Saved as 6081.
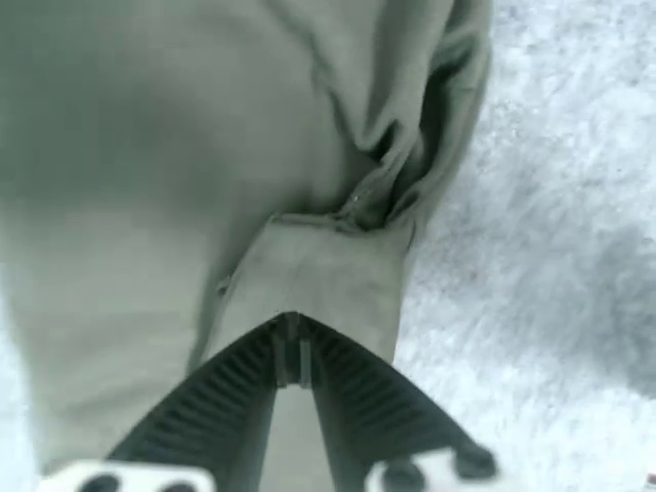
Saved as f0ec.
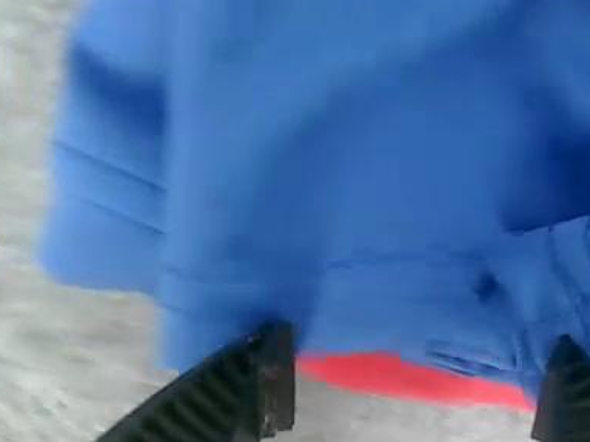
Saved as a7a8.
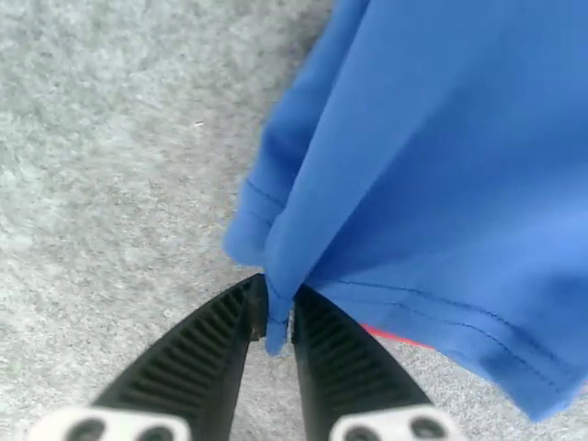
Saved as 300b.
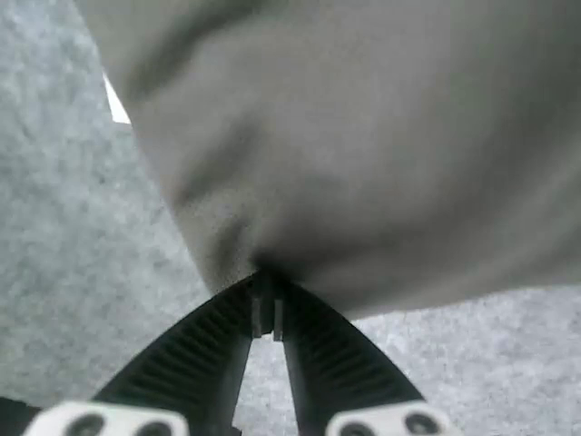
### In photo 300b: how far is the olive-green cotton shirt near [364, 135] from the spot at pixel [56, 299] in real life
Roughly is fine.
13 cm.

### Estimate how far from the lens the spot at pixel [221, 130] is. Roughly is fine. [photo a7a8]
16 cm.

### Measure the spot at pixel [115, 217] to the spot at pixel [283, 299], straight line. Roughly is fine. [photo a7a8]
9 cm.

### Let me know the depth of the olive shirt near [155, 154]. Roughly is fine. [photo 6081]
14 cm.

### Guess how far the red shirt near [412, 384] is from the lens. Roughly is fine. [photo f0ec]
16 cm.

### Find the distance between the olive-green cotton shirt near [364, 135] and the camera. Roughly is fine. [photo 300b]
11 cm.

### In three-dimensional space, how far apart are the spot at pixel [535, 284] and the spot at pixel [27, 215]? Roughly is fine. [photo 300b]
17 cm.

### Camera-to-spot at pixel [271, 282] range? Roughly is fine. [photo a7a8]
13 cm.

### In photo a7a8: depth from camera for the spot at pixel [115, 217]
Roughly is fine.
18 cm.

